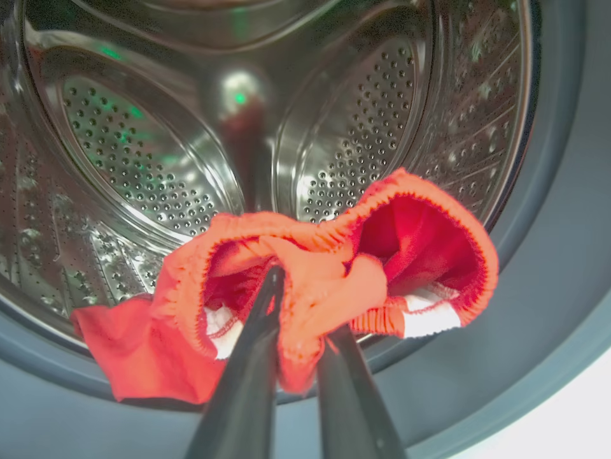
farther item, the point at x=420, y=381 vs the point at x=575, y=360 = point at x=420, y=381
further back: the point at x=429, y=371 or the point at x=608, y=186 = point at x=429, y=371
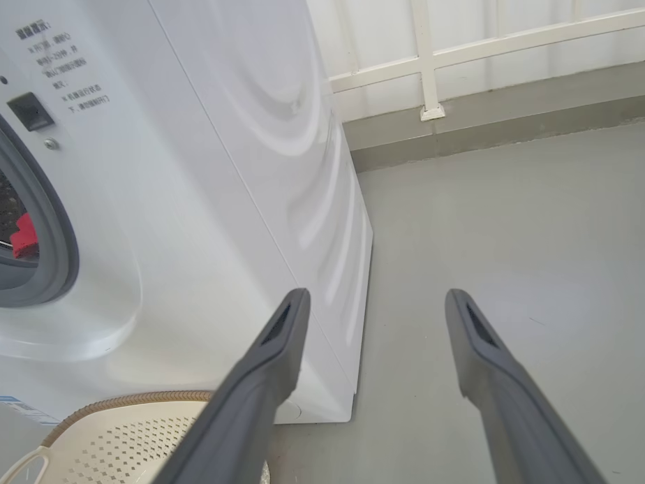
farther item, the point at x=531, y=313 vs the point at x=408, y=156 = point at x=408, y=156
further back: the point at x=324, y=84 or the point at x=21, y=362 = point at x=324, y=84
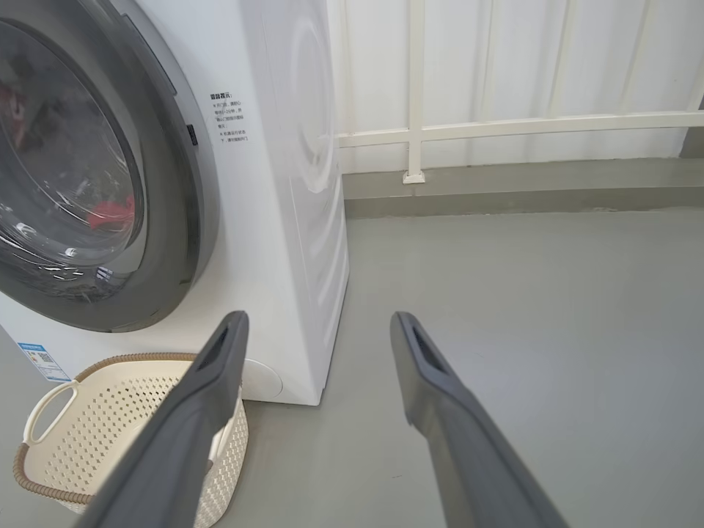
farther item, the point at x=207, y=168 vs the point at x=631, y=108 = point at x=631, y=108
further back: the point at x=532, y=167 or the point at x=324, y=153 = point at x=532, y=167
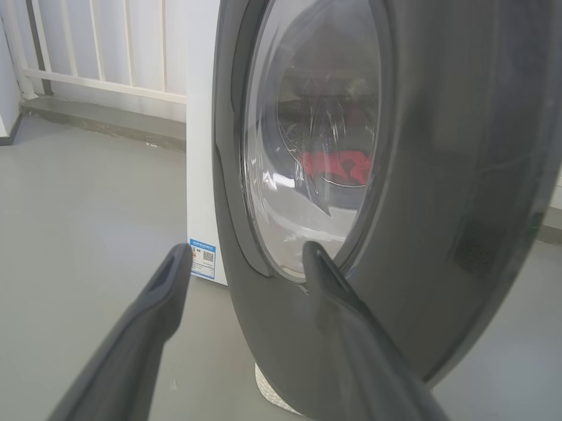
farther item, the point at x=12, y=173 vs the point at x=197, y=405 = point at x=12, y=173
further back: the point at x=20, y=219 or the point at x=495, y=361 = point at x=20, y=219
